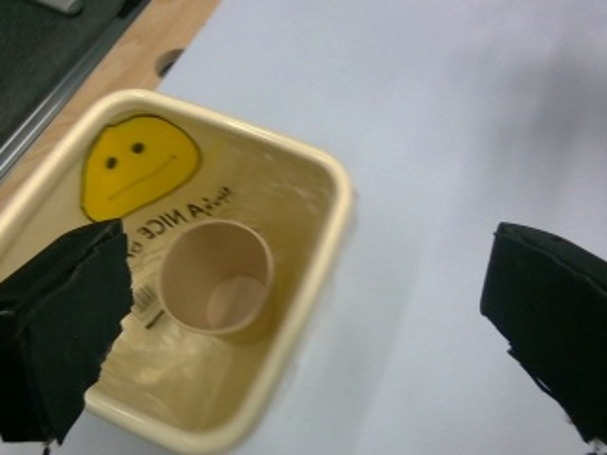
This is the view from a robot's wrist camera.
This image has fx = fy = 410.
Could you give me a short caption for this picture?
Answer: A cup in a cream tub
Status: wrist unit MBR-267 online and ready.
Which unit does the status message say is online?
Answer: MBR-267
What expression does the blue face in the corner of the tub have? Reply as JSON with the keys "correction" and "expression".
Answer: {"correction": "The face is yellow, not blue", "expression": "a slight smile"}
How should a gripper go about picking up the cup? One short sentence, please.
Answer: Grip it gently by the rim or opposite sides, keeping clear of the tub's walls.
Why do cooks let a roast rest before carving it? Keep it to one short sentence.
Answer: Resting lets the meat hold on to more of its juices when it is cut.
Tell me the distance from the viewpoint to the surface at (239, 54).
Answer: Approximately 17 in
